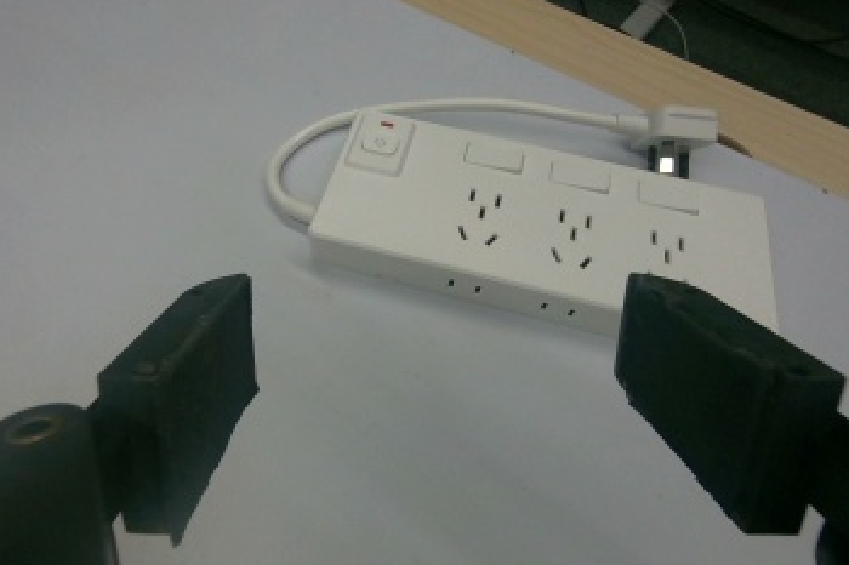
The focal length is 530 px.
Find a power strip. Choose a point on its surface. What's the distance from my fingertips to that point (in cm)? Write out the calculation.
Where the fingertips would meet: at (428, 304), depth ≈ 11.2 cm
Power strip: at (508, 224), depth ≈ 25.0 cm
Ahead = object depth - fingertip depth = 25.0 - 11.2 = 13.8 cm
Right of the fingertips ≈ 4.8 cm
Down from the fingertips ≈ -3.0 cm
Straight-line distance = √(ahead² + right² + down²) = √(13.8² + 4.8² + (-3.0)²) = 14.9 cm
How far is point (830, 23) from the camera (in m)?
1.51
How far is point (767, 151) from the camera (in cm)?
34.2
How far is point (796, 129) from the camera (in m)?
0.35
